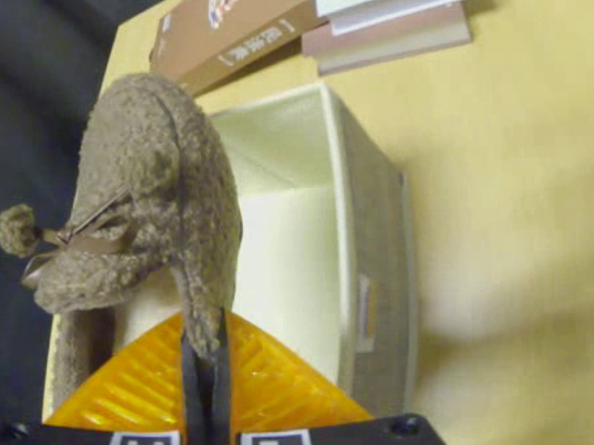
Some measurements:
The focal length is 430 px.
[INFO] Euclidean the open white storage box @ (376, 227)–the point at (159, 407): 17 cm.
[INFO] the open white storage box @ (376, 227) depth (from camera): 24 cm.
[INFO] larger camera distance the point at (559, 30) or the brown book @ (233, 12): The brown book @ (233, 12).
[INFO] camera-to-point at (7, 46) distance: 61 cm.
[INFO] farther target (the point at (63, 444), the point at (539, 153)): The point at (539, 153).
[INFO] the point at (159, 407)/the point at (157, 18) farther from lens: The point at (157, 18).
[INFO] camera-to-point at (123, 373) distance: 11 cm.
